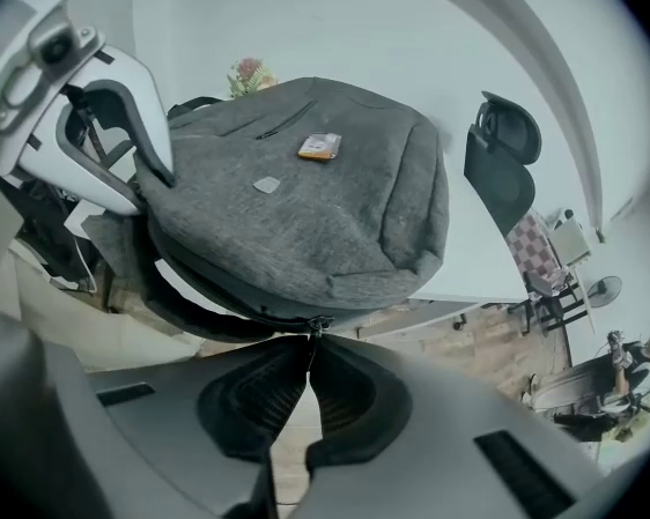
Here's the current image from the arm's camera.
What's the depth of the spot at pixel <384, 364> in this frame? 6.6 centimeters
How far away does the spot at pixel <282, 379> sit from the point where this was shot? 8.0 centimeters
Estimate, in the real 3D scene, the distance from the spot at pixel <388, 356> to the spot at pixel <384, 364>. 0.9 centimeters
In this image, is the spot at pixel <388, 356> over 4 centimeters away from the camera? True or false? True
